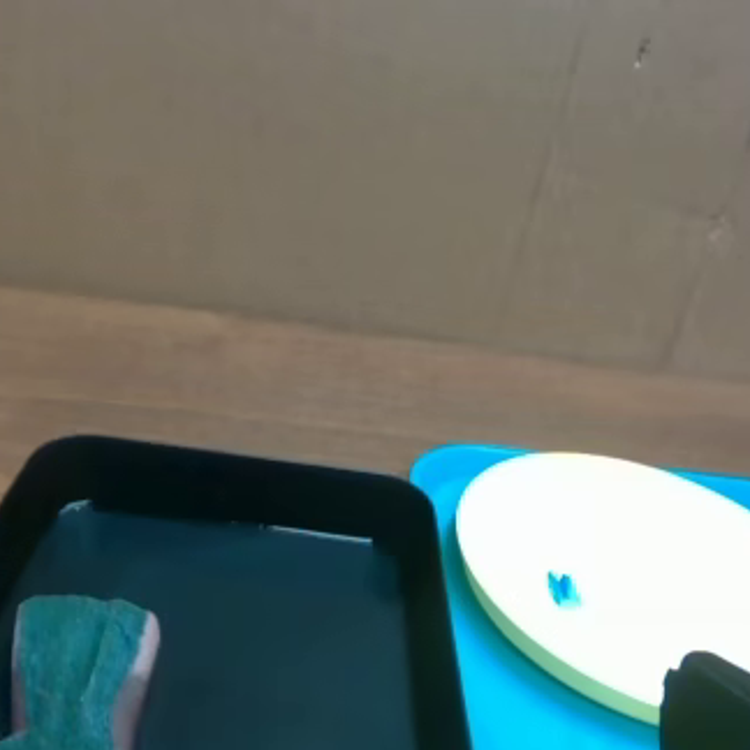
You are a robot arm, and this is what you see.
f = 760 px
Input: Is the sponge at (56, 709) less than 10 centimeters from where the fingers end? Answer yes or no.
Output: No
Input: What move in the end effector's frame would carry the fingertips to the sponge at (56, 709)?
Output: Left: 8.1 centimeters, down: 12.4 centimeters, forward: 10.9 centimeters
